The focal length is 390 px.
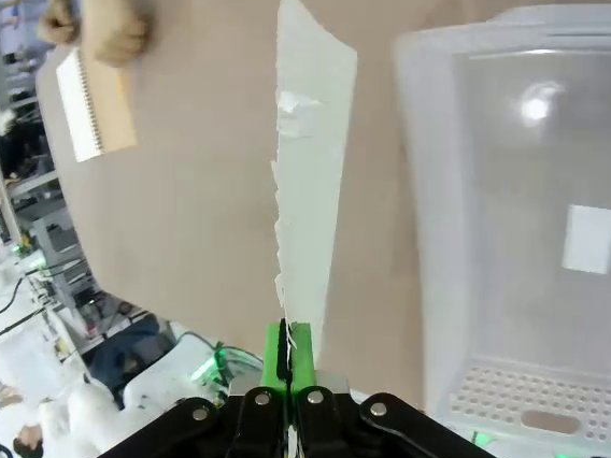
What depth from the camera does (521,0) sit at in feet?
0.646

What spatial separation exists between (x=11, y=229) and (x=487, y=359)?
2624 millimetres

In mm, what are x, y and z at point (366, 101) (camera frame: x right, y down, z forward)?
(49, -103, 302)

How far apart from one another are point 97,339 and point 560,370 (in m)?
2.852

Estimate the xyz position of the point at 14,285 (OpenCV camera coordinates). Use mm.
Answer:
(-2031, 377, 2179)

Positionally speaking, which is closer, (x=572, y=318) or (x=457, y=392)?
(x=572, y=318)

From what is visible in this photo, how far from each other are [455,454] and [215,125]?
16.10 inches

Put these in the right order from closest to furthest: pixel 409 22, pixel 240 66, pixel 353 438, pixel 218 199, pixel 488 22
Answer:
pixel 353 438 → pixel 488 22 → pixel 409 22 → pixel 240 66 → pixel 218 199

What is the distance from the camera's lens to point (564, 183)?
8.94 inches

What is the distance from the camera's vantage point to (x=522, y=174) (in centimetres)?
24.5

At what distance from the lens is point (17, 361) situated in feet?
6.813

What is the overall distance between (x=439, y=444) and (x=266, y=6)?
0.357m

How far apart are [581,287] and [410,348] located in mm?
184

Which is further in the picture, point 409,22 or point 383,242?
point 383,242

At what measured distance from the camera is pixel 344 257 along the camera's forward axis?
381mm

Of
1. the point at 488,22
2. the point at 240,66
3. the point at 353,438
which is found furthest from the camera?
the point at 240,66

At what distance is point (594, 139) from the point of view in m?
0.202

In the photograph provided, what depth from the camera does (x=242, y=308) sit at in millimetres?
533

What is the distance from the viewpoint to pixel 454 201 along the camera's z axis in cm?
28.9

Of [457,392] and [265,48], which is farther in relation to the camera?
[265,48]

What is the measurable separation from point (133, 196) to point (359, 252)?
0.427m

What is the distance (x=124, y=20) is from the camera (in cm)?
40.4

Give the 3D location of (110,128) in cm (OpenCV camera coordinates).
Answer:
(-32.4, -17.0, 58.3)
